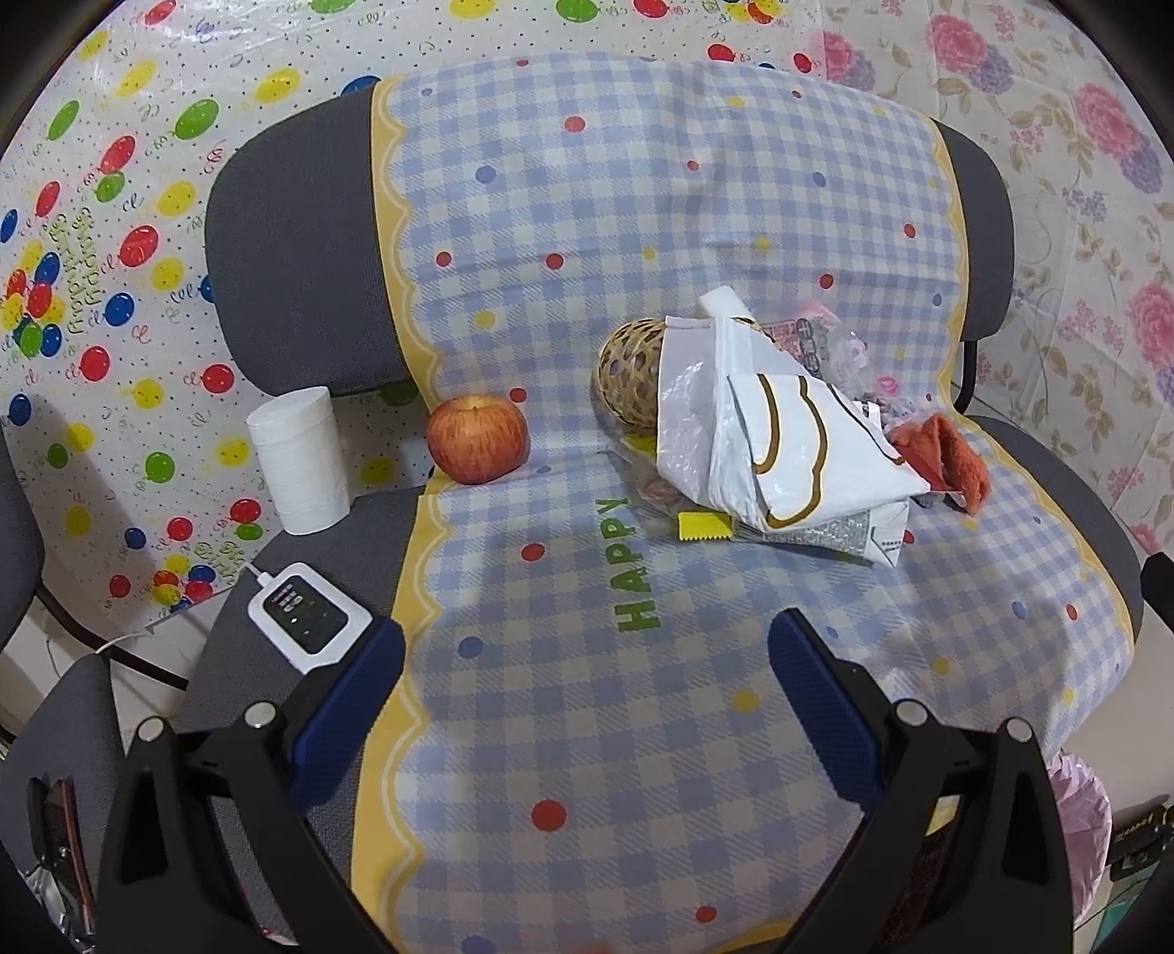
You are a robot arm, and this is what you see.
> check: width of the apple < 2 in? Reply YES or NO.
NO
> Using depth, how far is the apple at (478, 435) from the woven ball at (625, 369)?
Somewhere around 4.7 in.
> What's the distance from my viewpoint to the apple?
Roughly 13.1 in.
> The white paper roll at (295, 432) and the blue checked cloth at (613, 773): which is further from the camera?
The white paper roll is the farther one.
